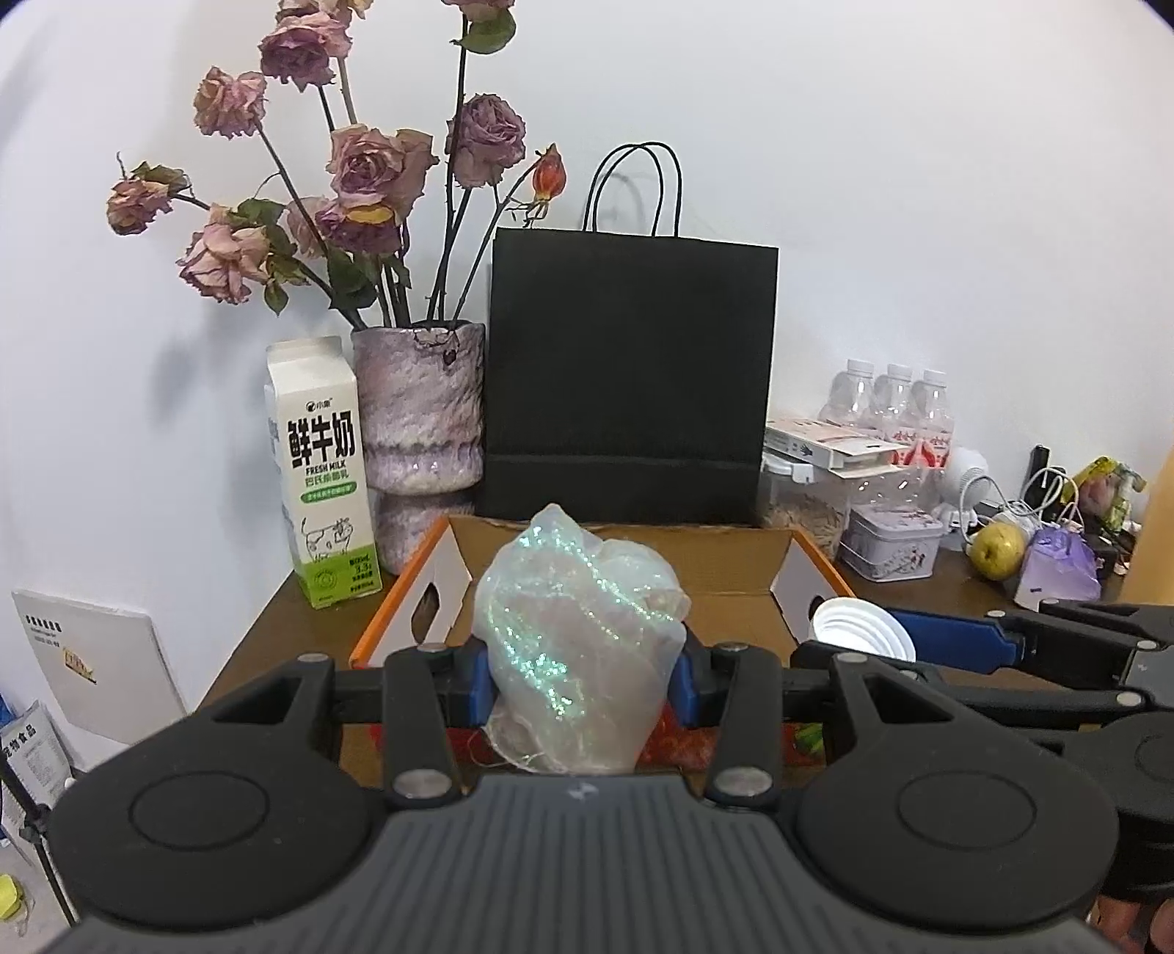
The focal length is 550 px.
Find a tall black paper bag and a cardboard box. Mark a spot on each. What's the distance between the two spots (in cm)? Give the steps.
Tall black paper bag: at (629, 356), depth ≈ 46.1 cm
Cardboard box: at (752, 584), depth ≈ 49.9 cm
Gap in the image plane ≈ 23.7 cm
Depth gap = 49.9 - 46.1 = 3.8 cm
Straight-line distance = √(gap in the image plane² + depth gap²) = √(23.7² + 3.8²) = 24.0 cm
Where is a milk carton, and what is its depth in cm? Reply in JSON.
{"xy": [312, 392], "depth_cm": 39.7}
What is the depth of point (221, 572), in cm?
61.2
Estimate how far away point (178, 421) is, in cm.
54.1
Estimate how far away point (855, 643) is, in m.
0.162
